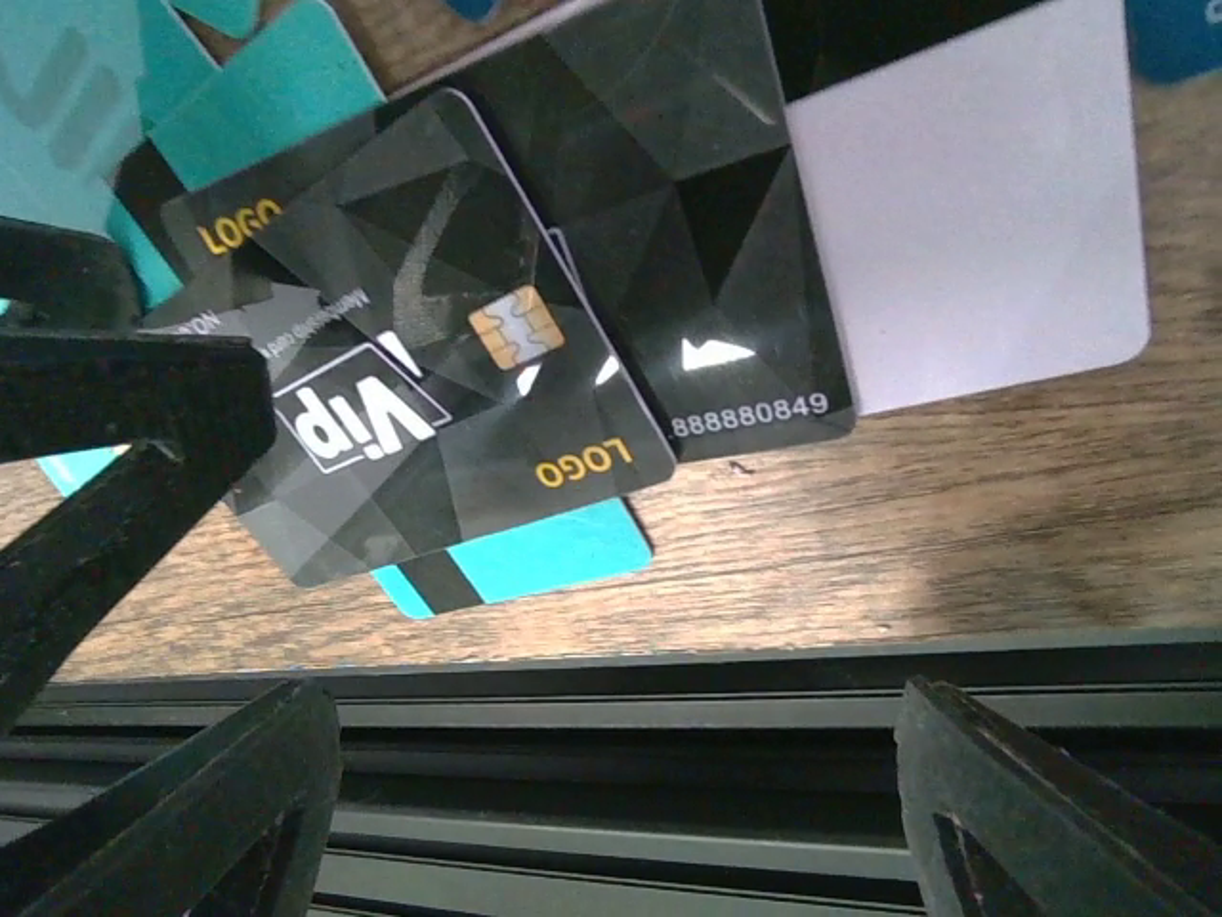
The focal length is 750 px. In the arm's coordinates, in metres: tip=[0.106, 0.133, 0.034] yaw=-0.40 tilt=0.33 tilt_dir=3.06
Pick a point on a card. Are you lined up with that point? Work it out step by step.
Card: at (451, 405)
Going straight down, the gripper lands at: (672, 596)
Error right in the picture ≈ -0.033 m
Error up in the picture ≈ 0.030 m
Picture right, in the arm's axes = (cos(yaw), sin(yaw)) = (cos(-0.40), sin(-0.40)) = (0.921, -0.389)
Picture up, in the arm's axes = (-sin(yaw), cos(yaw)) = (0.389, 0.921)
Move = error right × picture right + error up × picture up = -0.033 × (0.921, -0.389) + 0.030 × (0.389, 0.921) = (-0.019, 0.040) m
Target = tip + move = (0.106, 0.133) + (-0.019, 0.040) = (0.087, 0.173) m
Distance to move = √((-0.019)² + 0.040²) = 0.044 m
Lined up (within 0.02 m)? 0.044 ≥ 0.02, so no
